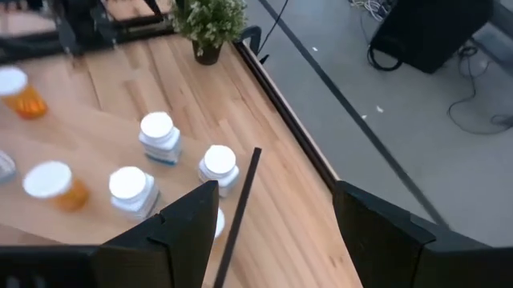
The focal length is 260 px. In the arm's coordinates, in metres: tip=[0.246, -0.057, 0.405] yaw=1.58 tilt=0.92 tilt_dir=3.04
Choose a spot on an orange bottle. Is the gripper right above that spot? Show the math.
Orange bottle: at (20, 96)
Where the gripper would land: (227, 278)
Gap right in the picture ≈ -0.306 m
Gap up in the picture ≈ 0.202 m
Picture right, in the arm's axes = (cos(yaw), sin(yaw)) = (cos(1.58), sin(1.58)) = (-0.009, 1.000)
Picture up, in the arm's axes = (-sin(yaw), cos(yaw)) = (-1.000, -0.009)
Move = gap right · picture right + gap up · picture up = -0.306 · (-0.009, 1.000) + 0.202 · (-1.000, -0.009) = (-0.199, -0.308) m
Target = tip + move = (0.246, -0.057) + (-0.199, -0.308) = (0.047, -0.365) m
Length of the move = √((-0.199)² + (-0.308)²) = 0.367 m
Lined up (within 0.02 m)? 0.367 ≥ 0.02, so no
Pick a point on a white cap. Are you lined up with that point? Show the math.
White cap: at (49, 179)
Where the gripper would land: (227, 278)
Gap right in the picture ≈ -0.217 m
Gap up in the picture ≈ 0.079 m
Picture right, in the arm's axes = (cos(yaw), sin(yaw)) = (cos(1.58), sin(1.58)) = (-0.009, 1.000)
Picture up, in the arm's axes = (-sin(yaw), cos(yaw)) = (-1.000, -0.009)
Move = gap right · picture right + gap up · picture up = -0.217 · (-0.009, 1.000) + 0.079 · (-1.000, -0.009) = (-0.077, -0.218) m
Target = tip + move = (0.246, -0.057) + (-0.077, -0.218) = (0.169, -0.275) m
Length of the move = √((-0.077)² + (-0.218)²) = 0.231 m
Lined up (within 0.02 m)? 0.231 ≥ 0.02, so no
